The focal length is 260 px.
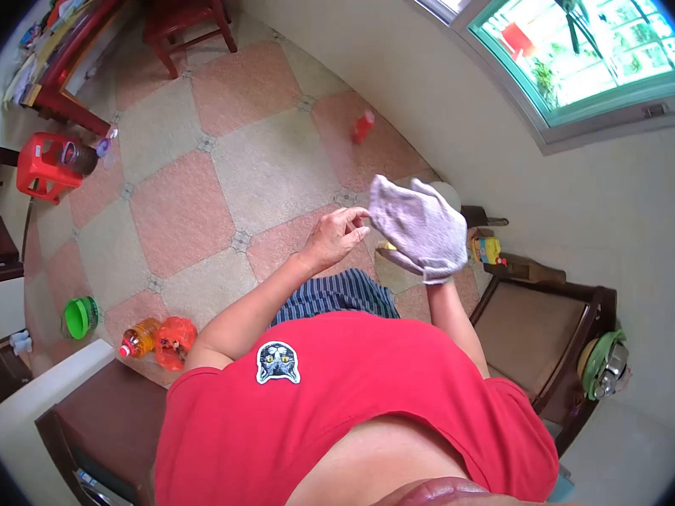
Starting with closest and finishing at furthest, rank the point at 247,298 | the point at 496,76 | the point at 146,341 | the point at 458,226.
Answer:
1. the point at 247,298
2. the point at 458,226
3. the point at 496,76
4. the point at 146,341

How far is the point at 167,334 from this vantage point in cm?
105.6

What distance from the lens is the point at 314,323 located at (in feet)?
0.903

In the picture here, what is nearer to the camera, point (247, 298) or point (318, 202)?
point (247, 298)

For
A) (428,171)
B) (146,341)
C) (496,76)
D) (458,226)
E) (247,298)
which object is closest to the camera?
(247,298)

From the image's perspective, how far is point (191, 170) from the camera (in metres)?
1.182

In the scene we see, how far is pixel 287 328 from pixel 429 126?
1.170 m

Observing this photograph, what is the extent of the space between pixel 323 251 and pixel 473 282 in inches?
54.48

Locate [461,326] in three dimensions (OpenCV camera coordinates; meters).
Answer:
(0.217, 0.129, 0.407)

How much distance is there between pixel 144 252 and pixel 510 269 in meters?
2.061

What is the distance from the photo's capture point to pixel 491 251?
1251 millimetres

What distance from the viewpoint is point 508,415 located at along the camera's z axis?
161mm

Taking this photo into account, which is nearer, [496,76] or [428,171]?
[496,76]

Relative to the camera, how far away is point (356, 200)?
1319mm

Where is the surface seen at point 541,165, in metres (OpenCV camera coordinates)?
(0.764, -0.332, 0.716)

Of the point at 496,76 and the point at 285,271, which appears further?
the point at 496,76

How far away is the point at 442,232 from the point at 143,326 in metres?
1.398

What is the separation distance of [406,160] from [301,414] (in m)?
1.374

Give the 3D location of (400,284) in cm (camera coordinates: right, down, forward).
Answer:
(34.9, 17.5, 139.9)

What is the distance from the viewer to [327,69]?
123.1cm

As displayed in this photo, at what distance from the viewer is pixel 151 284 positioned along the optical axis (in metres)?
1.213

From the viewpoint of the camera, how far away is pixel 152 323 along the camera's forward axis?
45.36 inches

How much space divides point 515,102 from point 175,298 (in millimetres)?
1776
